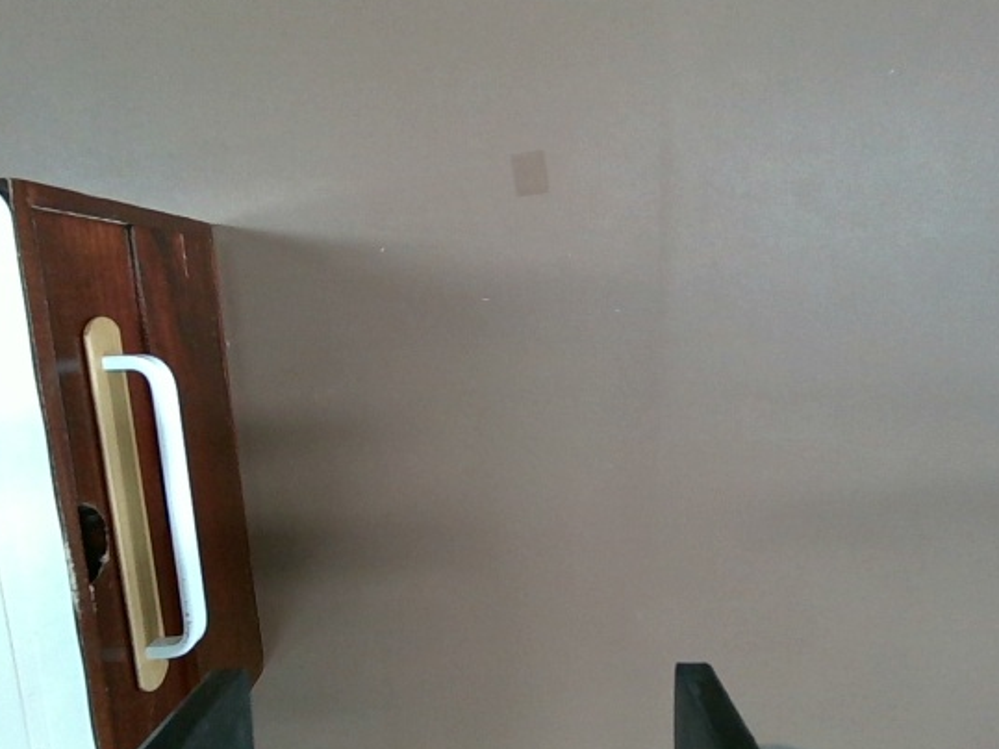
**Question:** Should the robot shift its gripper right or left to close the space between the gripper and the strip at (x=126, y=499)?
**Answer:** Left

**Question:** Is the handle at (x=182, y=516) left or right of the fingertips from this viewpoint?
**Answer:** Left

